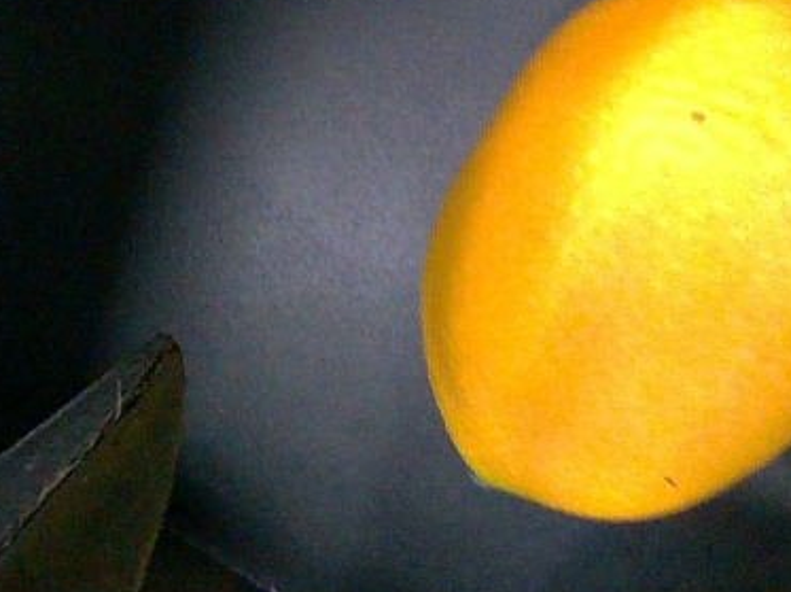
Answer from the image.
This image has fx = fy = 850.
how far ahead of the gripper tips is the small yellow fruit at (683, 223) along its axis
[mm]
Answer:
approximately 7 millimetres
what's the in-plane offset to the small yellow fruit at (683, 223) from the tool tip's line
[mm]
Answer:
18 millimetres to the right, 17 millimetres up
